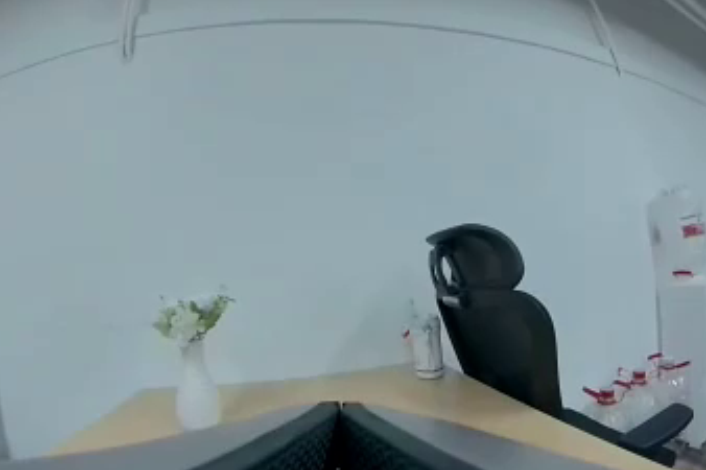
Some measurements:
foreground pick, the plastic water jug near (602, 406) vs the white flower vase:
the white flower vase
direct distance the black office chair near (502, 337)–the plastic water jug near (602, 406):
33.4 in
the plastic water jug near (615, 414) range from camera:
35.2 in
